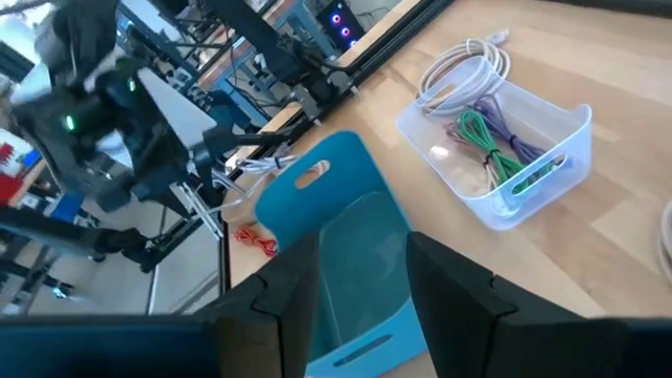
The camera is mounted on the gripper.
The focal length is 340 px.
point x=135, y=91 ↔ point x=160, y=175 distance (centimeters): 10
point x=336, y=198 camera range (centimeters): 52
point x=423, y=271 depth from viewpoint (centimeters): 9
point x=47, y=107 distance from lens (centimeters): 34
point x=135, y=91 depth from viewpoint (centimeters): 38
